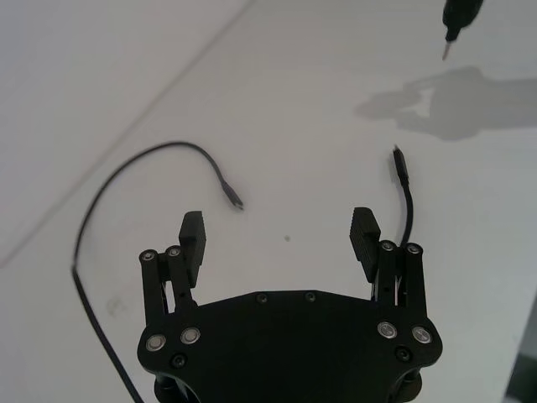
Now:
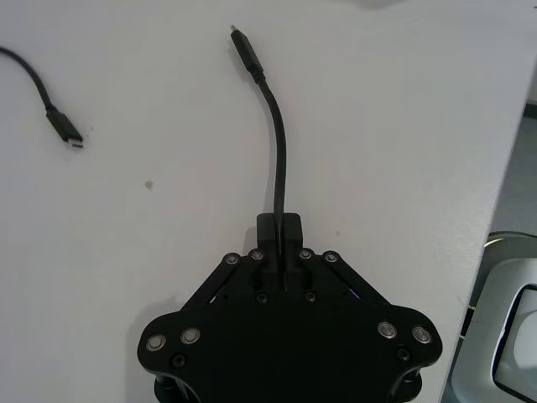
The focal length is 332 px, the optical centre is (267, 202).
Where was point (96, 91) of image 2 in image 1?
[252, 174]
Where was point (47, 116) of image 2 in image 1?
[222, 187]
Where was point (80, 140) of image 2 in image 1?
[241, 205]
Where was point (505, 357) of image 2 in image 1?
out of view
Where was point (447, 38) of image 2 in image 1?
[507, 156]
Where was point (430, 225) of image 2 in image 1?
[492, 288]
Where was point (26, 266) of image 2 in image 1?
[205, 280]
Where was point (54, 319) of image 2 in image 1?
hidden
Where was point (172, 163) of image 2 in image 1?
[302, 225]
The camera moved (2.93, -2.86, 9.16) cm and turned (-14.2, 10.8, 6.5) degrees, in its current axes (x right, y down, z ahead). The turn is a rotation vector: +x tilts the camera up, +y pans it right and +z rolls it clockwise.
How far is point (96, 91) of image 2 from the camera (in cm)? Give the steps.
Same point in image 1: (252, 174)
Lens distortion: small
Corrected for the turn = (252, 174) rotated by (14.2, -10.8, -6.5) degrees = (177, 91)
Parallax in x = 177 − 96 = 81 px
Pixels from centre = 177 − 267 = -90 px
Depth = (focal length × move right − pixels from centre × move ahead) / parallax = (332 × 2.93 − (-90) × 9.16) / 81 = (972.76 − (-824.4)) / 81 = 1797.16 / 81 = 22.2 cm
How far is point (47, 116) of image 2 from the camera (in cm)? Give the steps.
Same point in image 1: (222, 187)
Lens distortion: small
Corrected for the turn = (222, 187) rotated by (14.2, -10.8, -6.5) degrees = (146, 109)
Parallax in x = 146 − 47 = 99 px
Pixels from centre = 146 − 267 = -121 px
Depth = (focal length × move right − pixels from centre × move ahead) / parallax = (332 × 2.93 − (-121) × 9.16) / 99 = (972.76 − (-1108.36)) / 99 = 2081.12 / 99 = 21.0 cm
